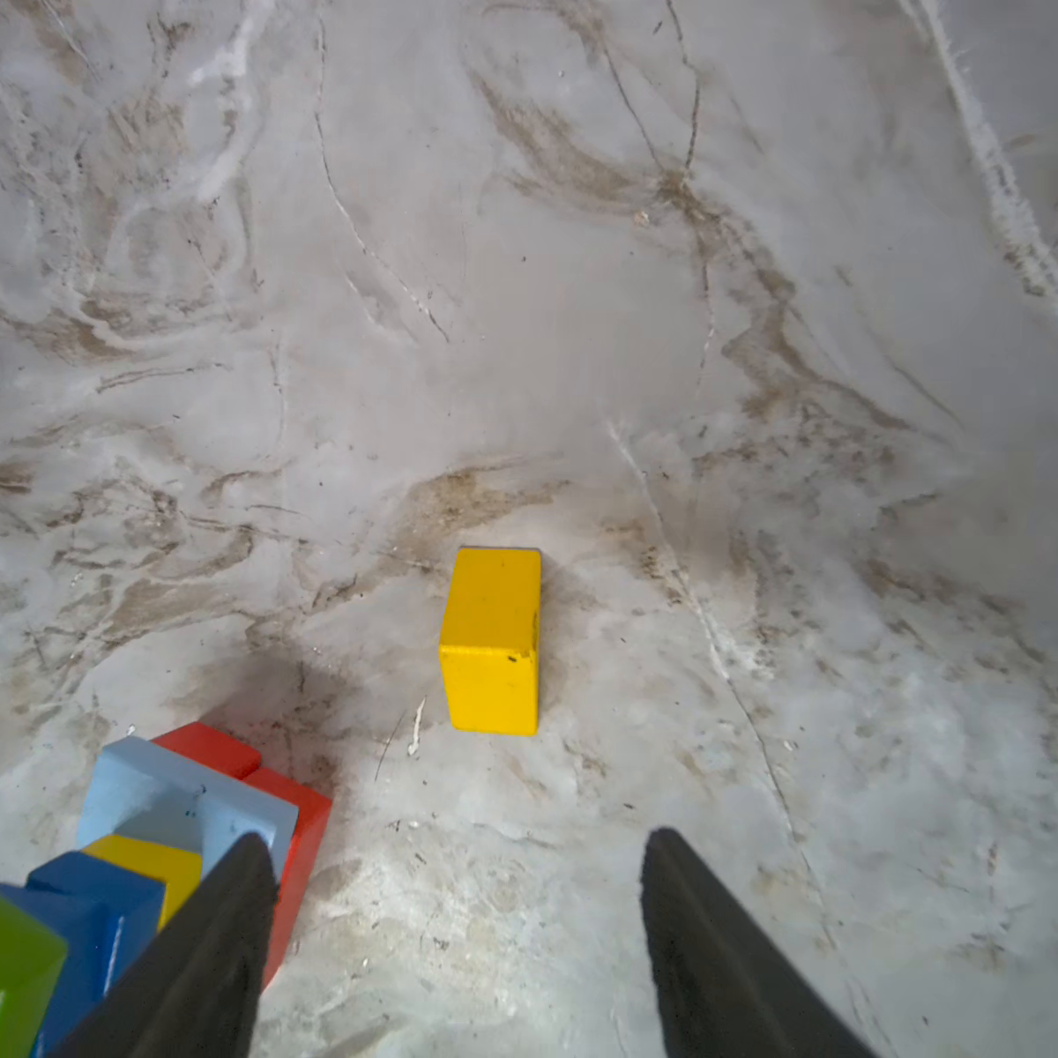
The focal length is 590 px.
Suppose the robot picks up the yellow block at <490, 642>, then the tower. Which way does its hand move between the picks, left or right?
left

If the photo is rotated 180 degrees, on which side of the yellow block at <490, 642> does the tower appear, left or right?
right

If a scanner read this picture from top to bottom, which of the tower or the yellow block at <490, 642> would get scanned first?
the yellow block

